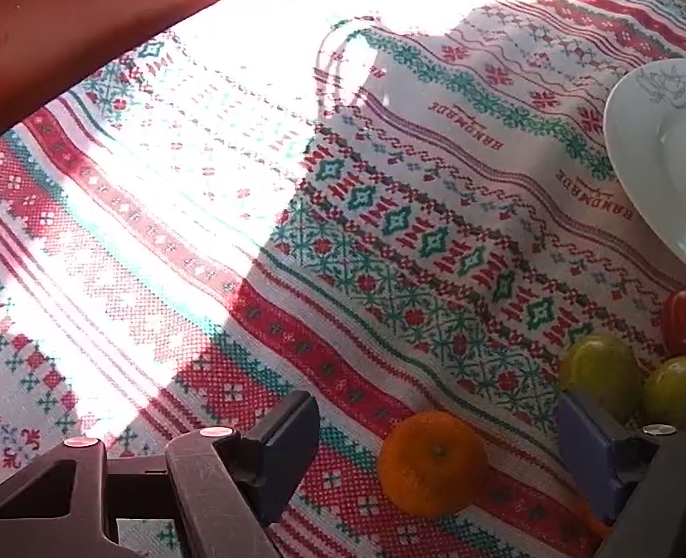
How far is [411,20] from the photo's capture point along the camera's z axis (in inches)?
12.96

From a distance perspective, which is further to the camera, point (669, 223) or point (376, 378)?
point (669, 223)

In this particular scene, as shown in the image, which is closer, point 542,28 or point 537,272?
point 537,272

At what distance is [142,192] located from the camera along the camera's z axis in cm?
24.7

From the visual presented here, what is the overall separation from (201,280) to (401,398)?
84mm

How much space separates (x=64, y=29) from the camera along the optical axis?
26.2 centimetres

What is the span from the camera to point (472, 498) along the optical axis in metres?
0.169

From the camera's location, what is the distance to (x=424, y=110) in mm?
283

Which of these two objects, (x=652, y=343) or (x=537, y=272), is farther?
(x=537, y=272)

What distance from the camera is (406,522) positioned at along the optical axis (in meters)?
0.176

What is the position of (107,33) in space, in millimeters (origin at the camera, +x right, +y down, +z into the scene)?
(-124, -122, 283)

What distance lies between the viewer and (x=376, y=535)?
0.172m

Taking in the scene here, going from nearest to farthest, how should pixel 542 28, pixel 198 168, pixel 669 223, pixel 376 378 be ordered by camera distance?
pixel 376 378 → pixel 669 223 → pixel 198 168 → pixel 542 28

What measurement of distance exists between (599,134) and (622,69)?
0.209 ft

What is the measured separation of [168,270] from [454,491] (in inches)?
5.14

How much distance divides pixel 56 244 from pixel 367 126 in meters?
0.145

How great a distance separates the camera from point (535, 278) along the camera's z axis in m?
0.230

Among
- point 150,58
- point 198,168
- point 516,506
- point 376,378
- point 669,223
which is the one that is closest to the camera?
point 516,506

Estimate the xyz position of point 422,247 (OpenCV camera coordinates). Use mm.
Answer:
(30, -12, 235)

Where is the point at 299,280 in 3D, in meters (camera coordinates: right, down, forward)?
(-0.016, 0.001, 0.224)

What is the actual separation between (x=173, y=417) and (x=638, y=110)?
25.3 cm

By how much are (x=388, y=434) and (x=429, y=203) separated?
3.93 inches

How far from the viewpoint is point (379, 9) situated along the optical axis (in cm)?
33.2
